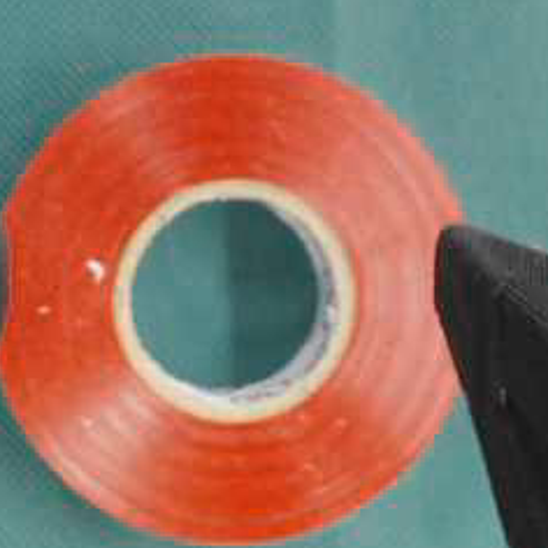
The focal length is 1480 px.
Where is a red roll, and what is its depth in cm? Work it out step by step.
Location: (265, 460)
Endpoints: (222, 544), (235, 57)
Size in pixels = sqrt((235 - 222)^2 + (544 - 57)^2) = 487 px
True size ≈ 7.4 cm
Depth = focal length * true size / size in pixels = 1480 * 7.4 / 487 = 22.5 cm
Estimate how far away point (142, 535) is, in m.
0.241
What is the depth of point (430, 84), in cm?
24.5
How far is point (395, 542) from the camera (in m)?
0.245
